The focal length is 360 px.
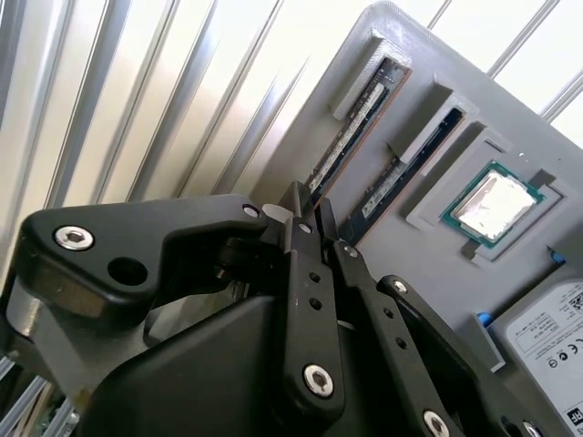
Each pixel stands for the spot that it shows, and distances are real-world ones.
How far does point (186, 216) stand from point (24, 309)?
38 mm

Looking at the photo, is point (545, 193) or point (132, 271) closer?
point (132, 271)

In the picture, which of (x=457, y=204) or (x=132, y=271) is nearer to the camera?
(x=132, y=271)

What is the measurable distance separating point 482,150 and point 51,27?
8.24 inches

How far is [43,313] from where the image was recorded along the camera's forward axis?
0.216 ft

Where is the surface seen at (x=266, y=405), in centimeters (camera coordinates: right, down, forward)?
(-0.4, 3.2, 6.2)

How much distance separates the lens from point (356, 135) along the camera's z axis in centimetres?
14.0

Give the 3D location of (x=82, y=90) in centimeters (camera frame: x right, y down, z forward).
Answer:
(-10.3, -6.3, 17.8)

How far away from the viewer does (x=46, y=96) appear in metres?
0.180

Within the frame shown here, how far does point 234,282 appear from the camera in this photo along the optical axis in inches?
4.85

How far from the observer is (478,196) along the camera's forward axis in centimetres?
17.8

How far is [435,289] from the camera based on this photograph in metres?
0.220

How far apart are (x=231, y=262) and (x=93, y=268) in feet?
0.161

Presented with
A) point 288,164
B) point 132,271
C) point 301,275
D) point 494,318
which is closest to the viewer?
point 132,271

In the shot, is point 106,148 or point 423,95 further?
point 106,148

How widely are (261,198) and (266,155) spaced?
0.077 ft

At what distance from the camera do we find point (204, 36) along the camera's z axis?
0.164m

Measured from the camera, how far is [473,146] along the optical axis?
0.547ft

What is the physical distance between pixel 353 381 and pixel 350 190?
12.8 cm

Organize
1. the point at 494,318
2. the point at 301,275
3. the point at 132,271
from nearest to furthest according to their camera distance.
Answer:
the point at 132,271
the point at 301,275
the point at 494,318

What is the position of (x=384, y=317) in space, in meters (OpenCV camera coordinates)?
(0.024, 0.025, 0.090)

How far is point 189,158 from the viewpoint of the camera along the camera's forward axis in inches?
7.54

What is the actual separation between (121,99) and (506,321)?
0.249m
